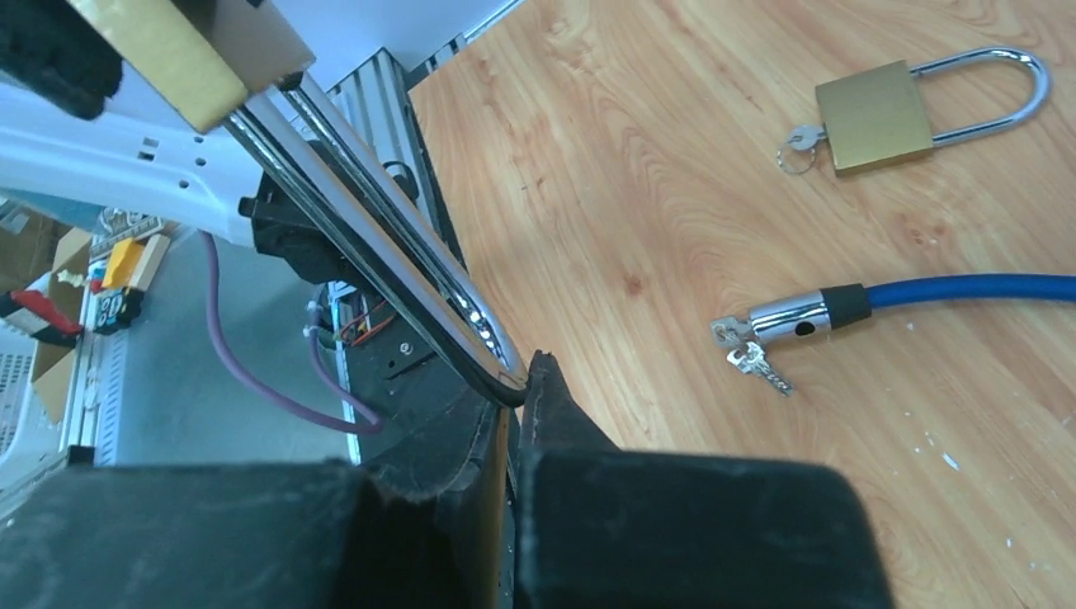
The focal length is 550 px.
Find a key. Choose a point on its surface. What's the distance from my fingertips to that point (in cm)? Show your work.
Where the fingertips would meet: at (510, 367), depth ≈ 14.9 cm
Key: at (749, 362), depth ≈ 32.0 cm
Forward = object depth - fingertip depth = 32.0 - 14.9 = 17.1 cm
Right of the fingertips ≈ 13.4 cm
Down from the fingertips ≈ 1.8 cm
Distance = √(forward² + right² + down²) = √(17.1² + 13.4² + 1.8²) = 21.8 cm
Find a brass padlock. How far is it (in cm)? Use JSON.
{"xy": [876, 132], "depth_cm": 32.1}
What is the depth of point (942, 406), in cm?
27.3
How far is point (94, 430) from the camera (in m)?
0.65
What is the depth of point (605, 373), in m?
0.37
